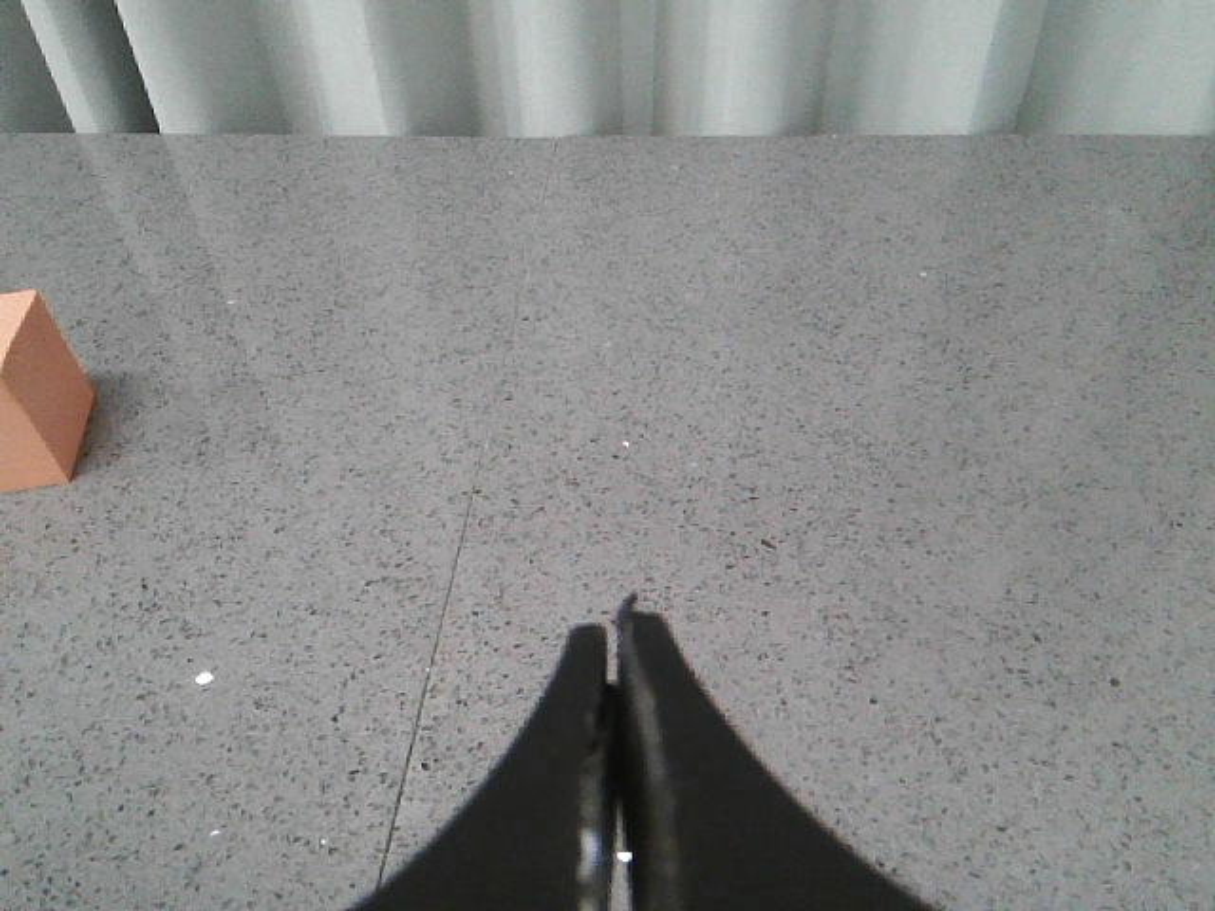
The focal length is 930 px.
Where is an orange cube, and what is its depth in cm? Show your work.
Position in the image: (33, 390)
Endpoints: (47, 310), (47, 484)
Span in pixels = 484 − 310 = 174 px
Physical span ≈ 7.7 cm
Depth = focal length × physical span / span in pixels = 930 × 7.7 / 174 = 41.2 cm
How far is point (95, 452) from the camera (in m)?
0.421
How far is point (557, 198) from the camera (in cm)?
57.9
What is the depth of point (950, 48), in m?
0.594
